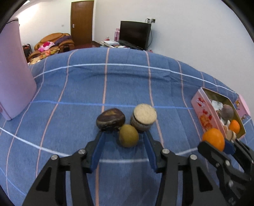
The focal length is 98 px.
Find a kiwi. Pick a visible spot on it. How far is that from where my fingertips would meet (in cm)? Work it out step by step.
Where the fingertips would meet: at (123, 133), depth ≈ 13.1 cm
Kiwi: at (128, 135), depth ≈ 11.0 cm
Forward = object depth − fingertip depth = 11.0 − 13.1 = -2.1 cm
Right of the fingertips ≈ 0.6 cm
Down from the fingertips ≈ -0.3 cm
Total distance = √(forward² + right² + down²) = √((-2.1)² + 0.6² + (-0.3)²) = 2.2 cm
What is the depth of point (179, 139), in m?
0.135
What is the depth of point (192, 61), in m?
0.839
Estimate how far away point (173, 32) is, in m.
0.838
